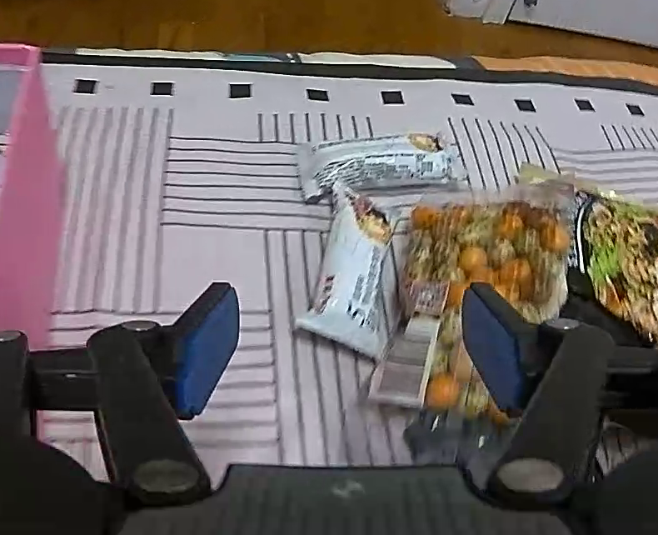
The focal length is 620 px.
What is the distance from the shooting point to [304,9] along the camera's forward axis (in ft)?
3.921

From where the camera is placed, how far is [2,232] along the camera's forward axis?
0.220 m

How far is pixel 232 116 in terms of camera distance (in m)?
0.414

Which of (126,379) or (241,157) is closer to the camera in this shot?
(126,379)

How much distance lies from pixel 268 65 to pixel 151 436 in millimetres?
420

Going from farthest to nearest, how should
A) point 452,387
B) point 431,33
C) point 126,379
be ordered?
1. point 431,33
2. point 452,387
3. point 126,379

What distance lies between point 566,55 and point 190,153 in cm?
118.4

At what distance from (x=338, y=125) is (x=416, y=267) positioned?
0.447 feet

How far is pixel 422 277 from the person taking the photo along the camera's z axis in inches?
12.94

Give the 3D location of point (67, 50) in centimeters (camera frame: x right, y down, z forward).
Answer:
(-20.8, -16.3, 43.5)

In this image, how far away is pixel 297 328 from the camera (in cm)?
33.3

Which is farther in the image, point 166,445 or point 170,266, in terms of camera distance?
point 170,266

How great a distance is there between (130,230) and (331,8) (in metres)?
1.016

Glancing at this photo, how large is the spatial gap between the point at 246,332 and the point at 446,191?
16.5 centimetres

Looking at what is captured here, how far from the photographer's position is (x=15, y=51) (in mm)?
259

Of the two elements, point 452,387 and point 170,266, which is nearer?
point 452,387

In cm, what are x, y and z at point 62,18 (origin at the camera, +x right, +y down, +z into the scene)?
(-51.9, -45.7, 104.3)

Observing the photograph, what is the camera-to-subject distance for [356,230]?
0.346 metres

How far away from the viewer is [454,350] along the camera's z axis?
0.295 metres

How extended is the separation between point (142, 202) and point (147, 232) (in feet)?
0.074

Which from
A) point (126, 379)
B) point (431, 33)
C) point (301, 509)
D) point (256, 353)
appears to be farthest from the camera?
point (431, 33)

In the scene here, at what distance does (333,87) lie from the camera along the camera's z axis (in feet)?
1.473

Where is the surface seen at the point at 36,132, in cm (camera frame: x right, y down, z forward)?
(-14.3, -6.1, 27.2)
